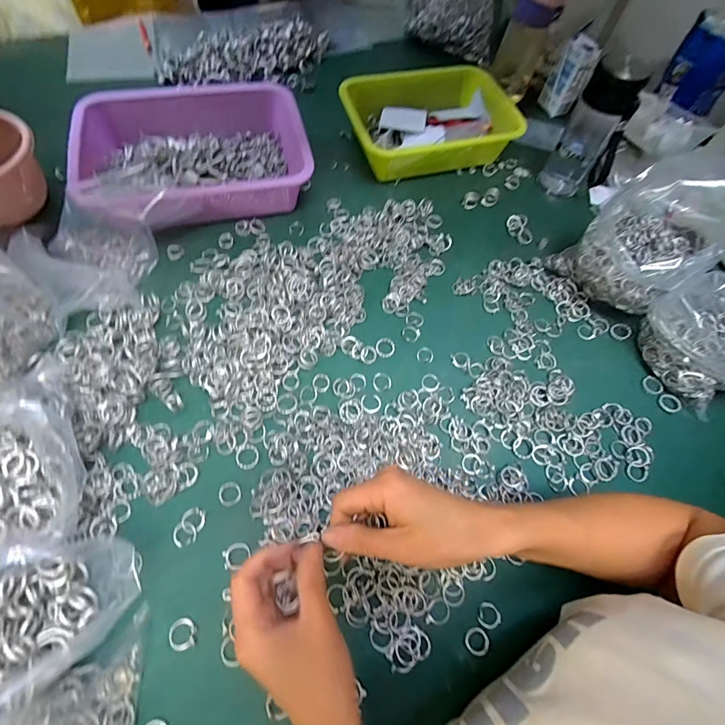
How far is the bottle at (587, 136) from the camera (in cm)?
58.8
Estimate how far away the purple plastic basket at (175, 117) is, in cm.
56.1
